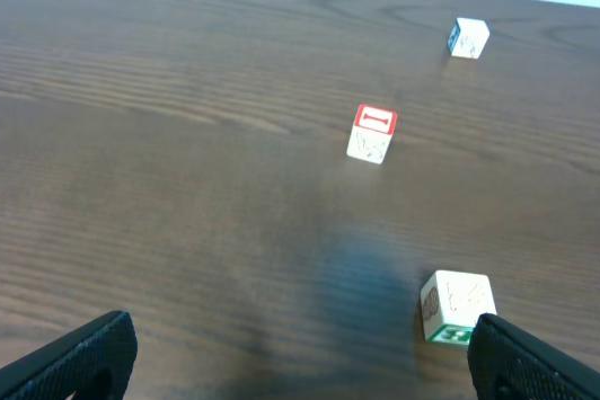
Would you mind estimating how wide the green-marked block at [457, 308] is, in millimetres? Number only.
41

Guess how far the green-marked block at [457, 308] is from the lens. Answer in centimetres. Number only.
19.2

